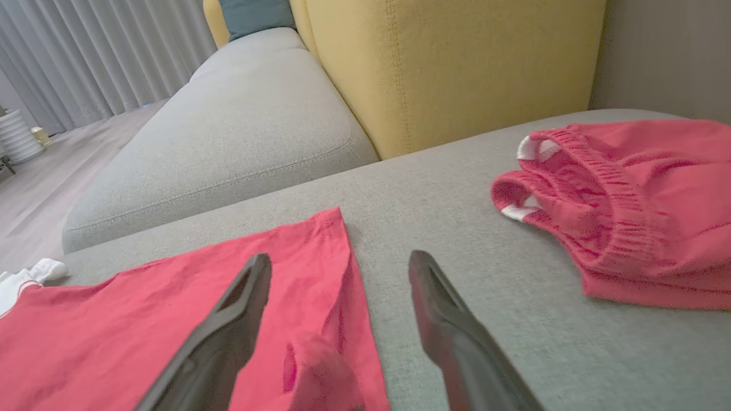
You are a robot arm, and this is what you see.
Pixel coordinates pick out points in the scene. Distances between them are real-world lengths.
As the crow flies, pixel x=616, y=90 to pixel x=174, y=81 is 368.1 centimetres.
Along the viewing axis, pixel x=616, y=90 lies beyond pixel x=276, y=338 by 32.2 centimetres.
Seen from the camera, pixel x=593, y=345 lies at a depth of 16.6 centimetres.
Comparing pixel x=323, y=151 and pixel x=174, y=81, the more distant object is pixel x=174, y=81.
